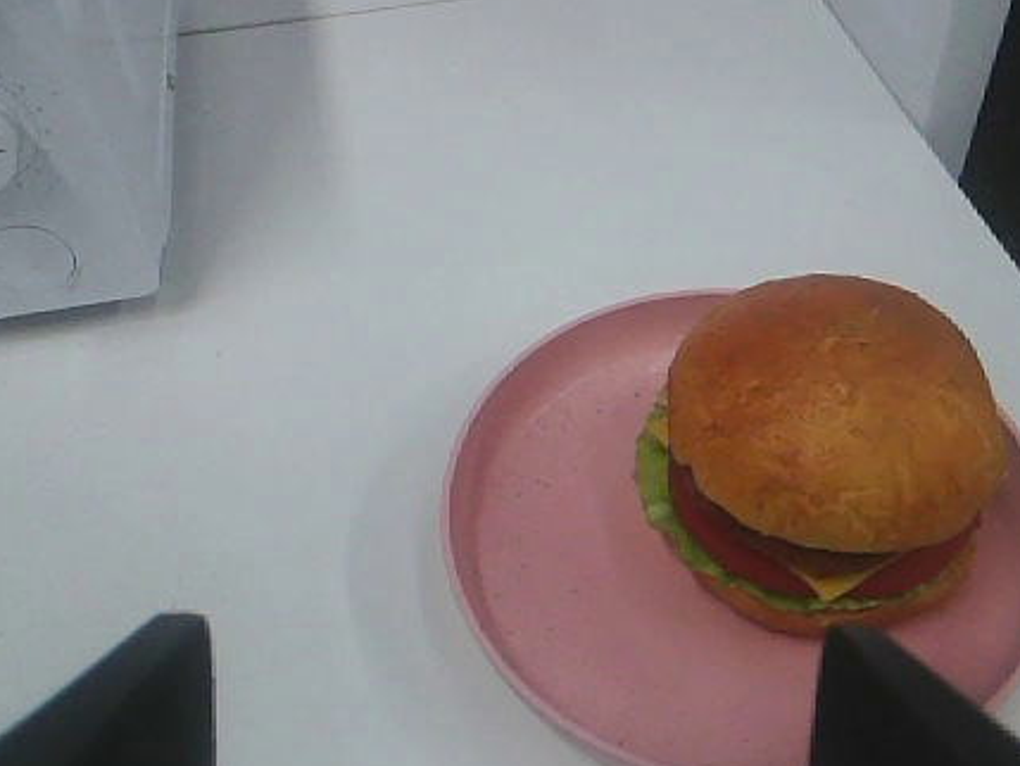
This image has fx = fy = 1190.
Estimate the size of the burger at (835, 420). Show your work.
Actual size ≈ 11.7 cm
Edges: (757, 623), (889, 283)
Size in pixels = sqrt((889 - 757)^2 + (623 - 283)^2) = 365 px
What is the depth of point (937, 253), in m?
0.52
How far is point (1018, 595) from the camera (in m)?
0.39
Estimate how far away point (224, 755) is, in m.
0.38
